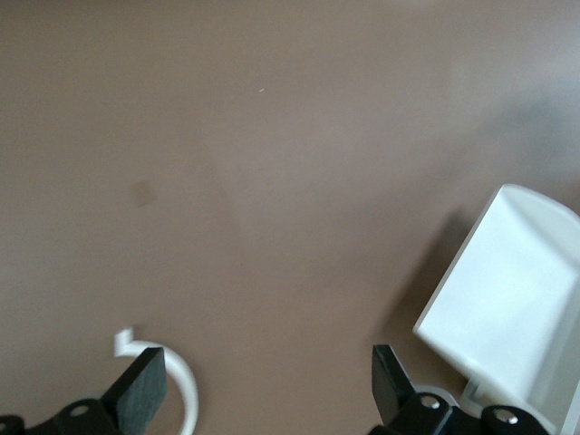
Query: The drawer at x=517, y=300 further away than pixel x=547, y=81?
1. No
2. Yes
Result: 1.
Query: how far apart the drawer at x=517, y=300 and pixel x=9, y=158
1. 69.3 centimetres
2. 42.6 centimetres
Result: 1.
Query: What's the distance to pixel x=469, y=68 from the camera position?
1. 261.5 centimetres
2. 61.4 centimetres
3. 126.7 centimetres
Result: 2.
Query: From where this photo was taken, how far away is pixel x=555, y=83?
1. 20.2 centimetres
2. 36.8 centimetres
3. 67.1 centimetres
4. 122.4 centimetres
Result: 3.
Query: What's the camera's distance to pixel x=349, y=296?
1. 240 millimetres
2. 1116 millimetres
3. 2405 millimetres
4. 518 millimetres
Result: 4.
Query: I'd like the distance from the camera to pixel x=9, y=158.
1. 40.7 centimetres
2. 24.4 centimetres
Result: 1.
